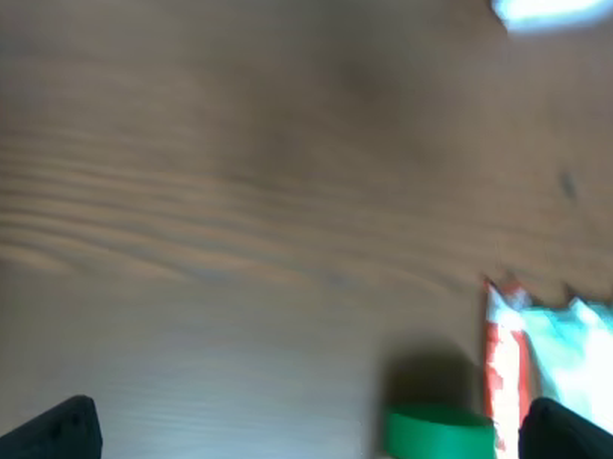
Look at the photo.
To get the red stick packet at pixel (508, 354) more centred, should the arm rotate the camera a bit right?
yes
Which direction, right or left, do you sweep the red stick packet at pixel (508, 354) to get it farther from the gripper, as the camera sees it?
right
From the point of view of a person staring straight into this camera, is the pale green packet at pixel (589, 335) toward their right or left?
left
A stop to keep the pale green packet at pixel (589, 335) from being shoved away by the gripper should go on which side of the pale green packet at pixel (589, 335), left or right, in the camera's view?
right
